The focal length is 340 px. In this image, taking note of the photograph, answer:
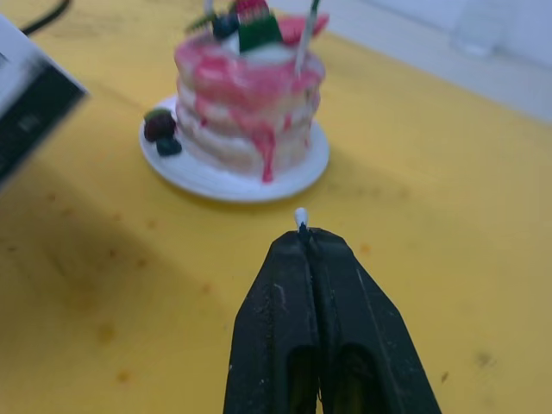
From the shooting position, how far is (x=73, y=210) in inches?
6.78

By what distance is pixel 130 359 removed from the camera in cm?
12.8

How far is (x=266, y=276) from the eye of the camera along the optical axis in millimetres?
73

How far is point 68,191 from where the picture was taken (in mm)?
181

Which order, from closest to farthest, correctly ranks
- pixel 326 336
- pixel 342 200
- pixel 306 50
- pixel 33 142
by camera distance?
pixel 326 336
pixel 33 142
pixel 306 50
pixel 342 200

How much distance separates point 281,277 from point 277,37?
0.137 meters

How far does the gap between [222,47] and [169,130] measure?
0.195 feet

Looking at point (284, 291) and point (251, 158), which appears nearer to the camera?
point (284, 291)

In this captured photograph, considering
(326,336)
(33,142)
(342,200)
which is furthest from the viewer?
(342,200)

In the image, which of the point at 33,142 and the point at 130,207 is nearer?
the point at 33,142

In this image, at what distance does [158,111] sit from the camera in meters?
0.207

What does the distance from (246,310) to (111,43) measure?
0.337 metres

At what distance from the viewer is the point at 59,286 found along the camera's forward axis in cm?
14.2

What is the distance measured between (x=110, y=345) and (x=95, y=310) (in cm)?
1.7

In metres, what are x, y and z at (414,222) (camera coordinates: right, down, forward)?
(0.086, 0.010, 0.208)

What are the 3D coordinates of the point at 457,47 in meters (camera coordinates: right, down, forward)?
(0.319, -0.277, 0.580)

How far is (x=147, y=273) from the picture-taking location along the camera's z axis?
15.4 cm

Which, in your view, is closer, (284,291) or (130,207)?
(284,291)

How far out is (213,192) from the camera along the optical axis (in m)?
0.183

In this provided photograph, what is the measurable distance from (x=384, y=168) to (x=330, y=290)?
192 millimetres

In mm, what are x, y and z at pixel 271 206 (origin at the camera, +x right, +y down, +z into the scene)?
(-2, 0, 198)

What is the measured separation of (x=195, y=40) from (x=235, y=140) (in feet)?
0.192

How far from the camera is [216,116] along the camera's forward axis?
6.75 inches
